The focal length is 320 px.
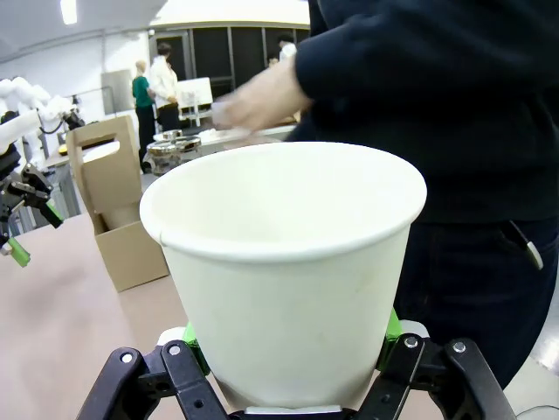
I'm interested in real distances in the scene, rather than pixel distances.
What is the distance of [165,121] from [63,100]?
226.0cm

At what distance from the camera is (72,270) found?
45.6 cm

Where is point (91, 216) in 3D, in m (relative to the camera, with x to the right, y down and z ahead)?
(-0.271, 0.000, 0.404)

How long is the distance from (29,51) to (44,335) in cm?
629.7

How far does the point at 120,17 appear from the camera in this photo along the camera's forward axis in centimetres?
430.1

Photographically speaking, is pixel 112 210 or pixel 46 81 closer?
pixel 112 210

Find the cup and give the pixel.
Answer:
(288, 263)

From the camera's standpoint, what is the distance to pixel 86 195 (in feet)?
1.309

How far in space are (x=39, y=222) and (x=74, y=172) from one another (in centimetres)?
241.7

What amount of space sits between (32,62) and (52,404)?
251.17 inches

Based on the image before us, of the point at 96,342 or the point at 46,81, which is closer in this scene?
the point at 96,342

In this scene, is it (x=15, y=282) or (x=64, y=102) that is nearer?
(x=15, y=282)

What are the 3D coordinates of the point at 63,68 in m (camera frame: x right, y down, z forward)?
(-3.939, -2.693, 4.399)

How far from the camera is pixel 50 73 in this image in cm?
427.5

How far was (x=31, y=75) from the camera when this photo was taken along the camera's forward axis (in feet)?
13.280

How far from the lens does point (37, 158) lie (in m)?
2.064

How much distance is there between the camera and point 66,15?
3.255m

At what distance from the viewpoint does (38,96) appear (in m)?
1.648
